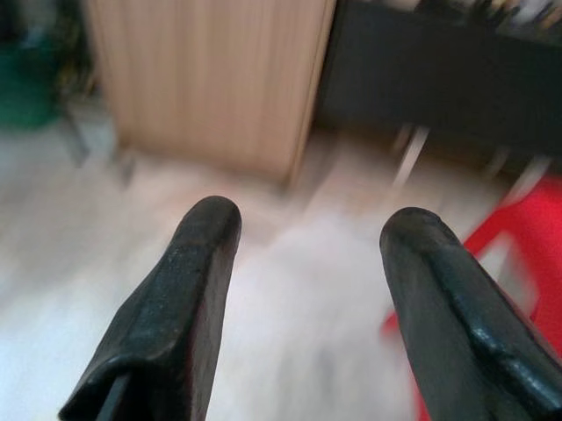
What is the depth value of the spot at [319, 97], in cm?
106.8 cm

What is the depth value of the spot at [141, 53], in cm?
90.2 cm

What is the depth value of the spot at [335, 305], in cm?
85.9 cm

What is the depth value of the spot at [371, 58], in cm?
96.9 cm

